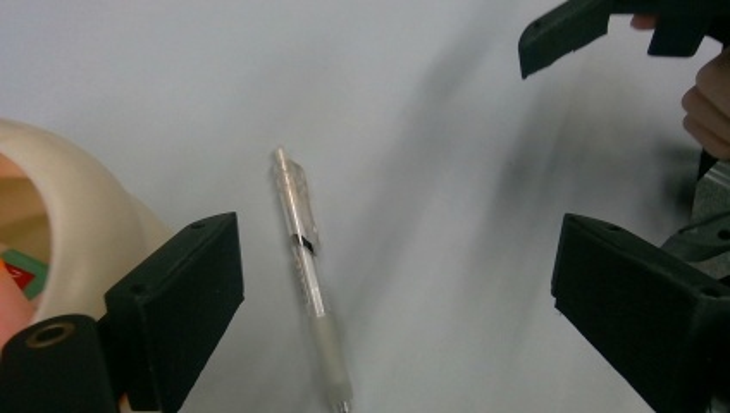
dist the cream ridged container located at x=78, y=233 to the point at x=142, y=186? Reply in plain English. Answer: Looks like 0.117 metres.
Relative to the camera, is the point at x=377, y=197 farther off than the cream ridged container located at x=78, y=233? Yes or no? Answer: yes
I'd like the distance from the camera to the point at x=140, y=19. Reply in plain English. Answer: Roughly 0.237 metres.
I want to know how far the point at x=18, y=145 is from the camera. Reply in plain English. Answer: The camera is 0.100 metres from the point at x=18, y=145.
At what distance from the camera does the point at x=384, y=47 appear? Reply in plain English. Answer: About 0.255 metres from the camera.
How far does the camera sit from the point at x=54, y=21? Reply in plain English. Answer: Estimated at 0.228 metres.
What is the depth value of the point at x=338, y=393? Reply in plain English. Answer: It's about 0.175 metres away.
